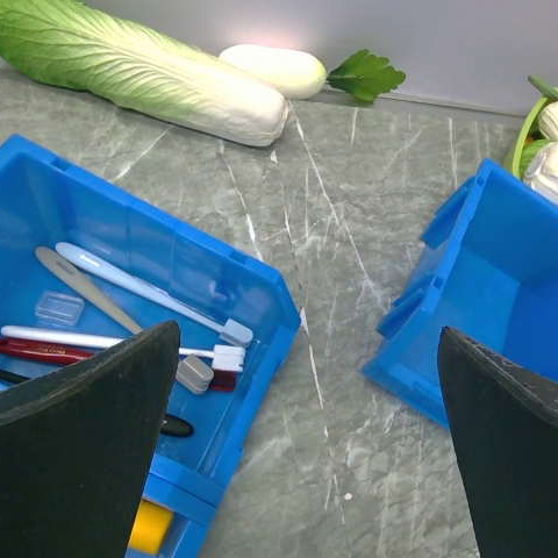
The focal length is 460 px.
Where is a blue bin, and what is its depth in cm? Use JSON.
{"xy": [26, 200], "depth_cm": 33.0}
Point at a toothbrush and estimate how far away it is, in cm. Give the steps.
Position in the image: (235, 334)
Opposite edges: (56, 244), (250, 341)
Apparent span = sqrt((250 - 56)^2 + (341 - 244)^2) = 217 px
Physical span ≈ 18.4 cm
Distance from the camera = focal length * physical span / apparent span = 460 * 18.4 / 217 = 39.0 cm
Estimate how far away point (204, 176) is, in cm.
47.4
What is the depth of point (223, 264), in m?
0.33
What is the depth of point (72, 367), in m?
0.10
